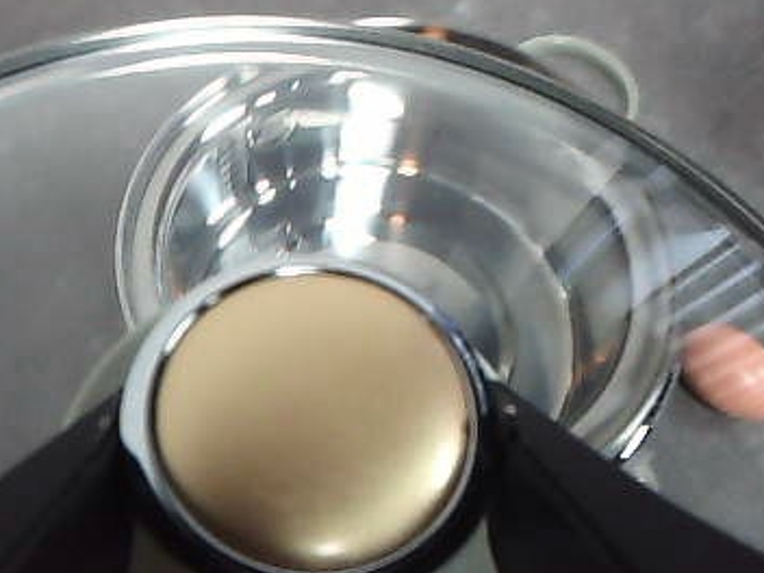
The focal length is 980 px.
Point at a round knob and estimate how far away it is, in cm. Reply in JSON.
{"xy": [315, 413], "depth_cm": 10.5}
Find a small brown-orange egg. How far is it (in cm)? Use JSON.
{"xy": [734, 370], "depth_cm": 49.6}
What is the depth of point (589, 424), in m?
0.40
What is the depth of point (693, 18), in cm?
66.2
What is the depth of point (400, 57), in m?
0.21
